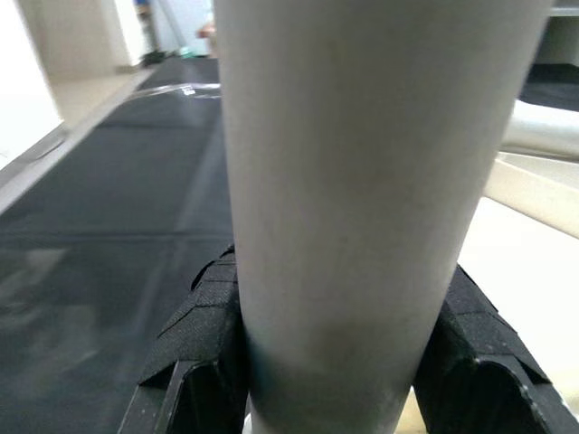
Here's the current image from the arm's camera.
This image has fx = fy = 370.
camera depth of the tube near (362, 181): 4.8 centimeters.
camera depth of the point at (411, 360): 6.3 centimeters.
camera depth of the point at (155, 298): 25.1 centimeters.
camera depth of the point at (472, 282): 7.3 centimeters.
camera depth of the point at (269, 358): 6.3 centimeters.
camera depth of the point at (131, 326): 23.1 centimeters.
